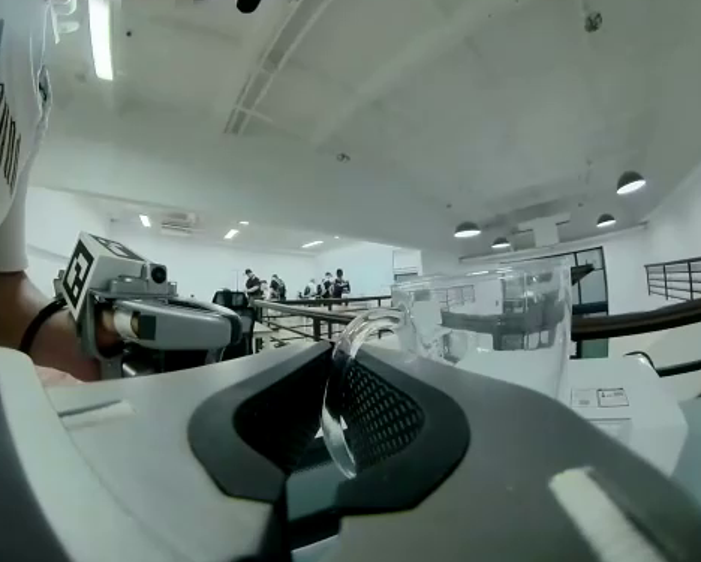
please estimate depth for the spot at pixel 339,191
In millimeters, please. 3806 millimeters from the camera.
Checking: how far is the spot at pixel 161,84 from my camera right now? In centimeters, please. It's about 154.3 centimeters away.
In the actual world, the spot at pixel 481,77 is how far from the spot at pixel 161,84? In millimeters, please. 4060 millimeters
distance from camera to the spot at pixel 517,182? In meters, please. Approximately 4.373 meters.
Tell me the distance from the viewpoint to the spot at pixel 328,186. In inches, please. 144.1 inches or so.
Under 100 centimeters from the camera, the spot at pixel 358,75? no
